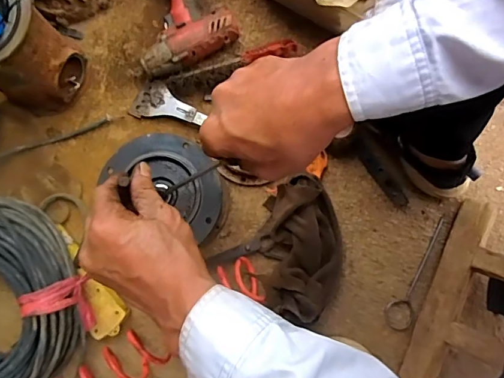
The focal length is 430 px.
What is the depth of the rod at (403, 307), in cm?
66.0
